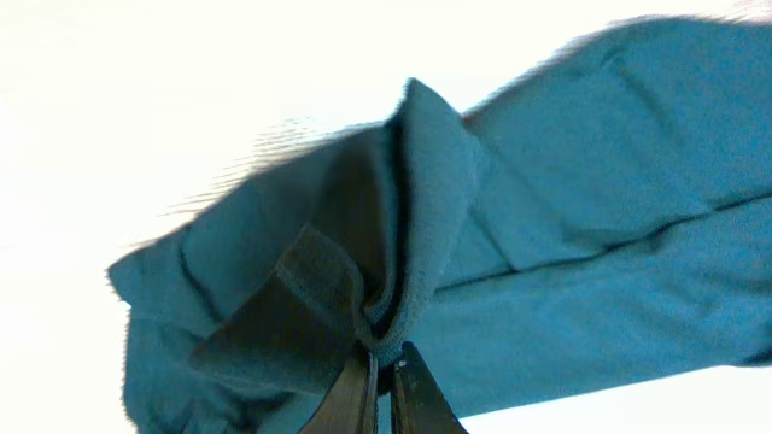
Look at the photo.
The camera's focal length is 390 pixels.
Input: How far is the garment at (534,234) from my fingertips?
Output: Approximately 26.7 centimetres.
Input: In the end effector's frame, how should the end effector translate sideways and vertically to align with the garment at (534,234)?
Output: 12.5 centimetres right / 8.6 centimetres down.
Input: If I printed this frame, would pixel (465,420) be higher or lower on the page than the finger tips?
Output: Lower.
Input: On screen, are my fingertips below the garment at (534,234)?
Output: Yes.
